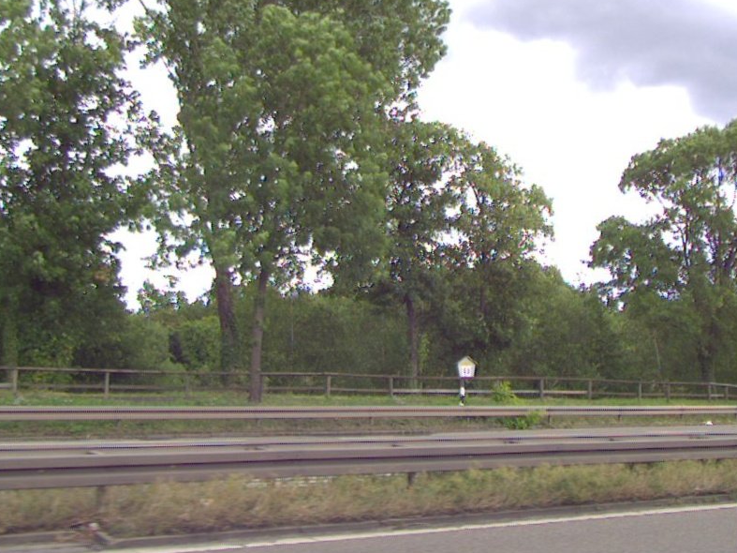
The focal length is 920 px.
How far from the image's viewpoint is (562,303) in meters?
48.6

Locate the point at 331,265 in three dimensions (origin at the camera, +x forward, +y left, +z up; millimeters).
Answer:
(35861, 1461, 369)

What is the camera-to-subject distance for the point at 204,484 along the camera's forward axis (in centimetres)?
903

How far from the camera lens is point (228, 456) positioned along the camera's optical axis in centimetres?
973

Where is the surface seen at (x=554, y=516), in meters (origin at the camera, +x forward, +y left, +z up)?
(10.14, -2.06, -2.55)

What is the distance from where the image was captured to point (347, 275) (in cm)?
3508

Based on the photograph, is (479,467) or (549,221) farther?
(549,221)

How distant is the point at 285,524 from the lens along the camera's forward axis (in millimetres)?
9112

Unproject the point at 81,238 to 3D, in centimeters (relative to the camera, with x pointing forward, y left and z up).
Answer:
(3188, 1004, 128)

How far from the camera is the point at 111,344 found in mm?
34648

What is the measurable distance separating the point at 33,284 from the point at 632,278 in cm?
3105

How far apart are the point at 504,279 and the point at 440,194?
4489 millimetres

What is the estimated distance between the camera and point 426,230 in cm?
3796

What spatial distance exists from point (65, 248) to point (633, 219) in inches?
1307

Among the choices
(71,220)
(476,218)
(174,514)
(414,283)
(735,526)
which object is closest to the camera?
(735,526)

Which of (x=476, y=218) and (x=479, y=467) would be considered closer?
(x=479, y=467)

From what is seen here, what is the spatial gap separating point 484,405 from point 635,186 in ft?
88.8

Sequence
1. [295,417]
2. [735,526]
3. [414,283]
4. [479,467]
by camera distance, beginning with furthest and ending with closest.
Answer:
1. [414,283]
2. [295,417]
3. [479,467]
4. [735,526]

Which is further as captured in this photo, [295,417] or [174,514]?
[295,417]

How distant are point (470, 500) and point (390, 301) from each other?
3125 centimetres

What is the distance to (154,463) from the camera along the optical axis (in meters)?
9.15

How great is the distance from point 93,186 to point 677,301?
3000 centimetres

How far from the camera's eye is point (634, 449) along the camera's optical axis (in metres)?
13.2
